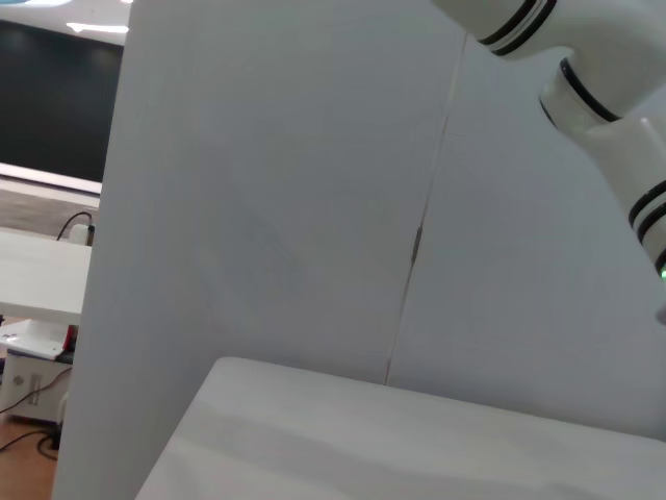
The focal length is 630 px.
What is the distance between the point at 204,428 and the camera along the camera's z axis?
1.832ft

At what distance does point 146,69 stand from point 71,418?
0.43 metres

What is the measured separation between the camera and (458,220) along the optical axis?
2.465ft

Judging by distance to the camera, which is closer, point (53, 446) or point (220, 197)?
point (220, 197)

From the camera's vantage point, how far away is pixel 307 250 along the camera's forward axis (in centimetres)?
75.0

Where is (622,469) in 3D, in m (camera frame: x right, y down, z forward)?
(0.293, 0.225, 0.660)

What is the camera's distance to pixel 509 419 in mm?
731

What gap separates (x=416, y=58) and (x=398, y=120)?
7.2cm

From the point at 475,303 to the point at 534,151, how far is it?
193 millimetres

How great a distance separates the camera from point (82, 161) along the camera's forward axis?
3.81m

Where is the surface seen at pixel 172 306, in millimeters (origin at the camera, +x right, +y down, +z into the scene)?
(-200, 65, 754)

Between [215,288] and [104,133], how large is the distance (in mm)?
3397

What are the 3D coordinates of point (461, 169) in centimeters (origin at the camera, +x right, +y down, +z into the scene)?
(14.3, -9.8, 74.5)

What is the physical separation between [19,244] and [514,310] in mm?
823

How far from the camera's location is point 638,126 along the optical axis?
44.0cm

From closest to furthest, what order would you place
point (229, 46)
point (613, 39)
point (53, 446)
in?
point (613, 39) < point (229, 46) < point (53, 446)

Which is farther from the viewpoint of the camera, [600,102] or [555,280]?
[555,280]

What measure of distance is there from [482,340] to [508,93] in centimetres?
29.5

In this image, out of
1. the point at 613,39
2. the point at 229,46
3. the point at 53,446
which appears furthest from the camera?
the point at 53,446

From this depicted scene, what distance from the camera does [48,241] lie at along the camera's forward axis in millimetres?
1154

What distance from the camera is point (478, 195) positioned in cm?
74.9

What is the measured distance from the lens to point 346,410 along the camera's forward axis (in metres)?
0.66

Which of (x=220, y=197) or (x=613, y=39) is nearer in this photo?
(x=613, y=39)
